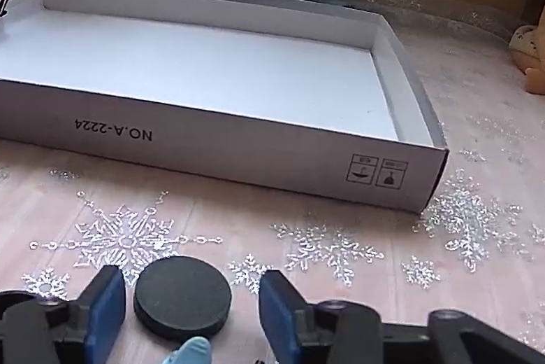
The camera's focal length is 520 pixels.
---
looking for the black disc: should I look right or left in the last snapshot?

Left

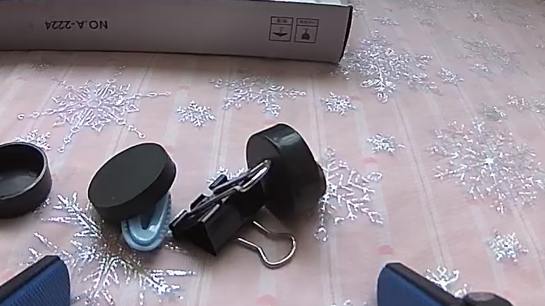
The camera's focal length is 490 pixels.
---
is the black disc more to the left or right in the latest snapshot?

Left

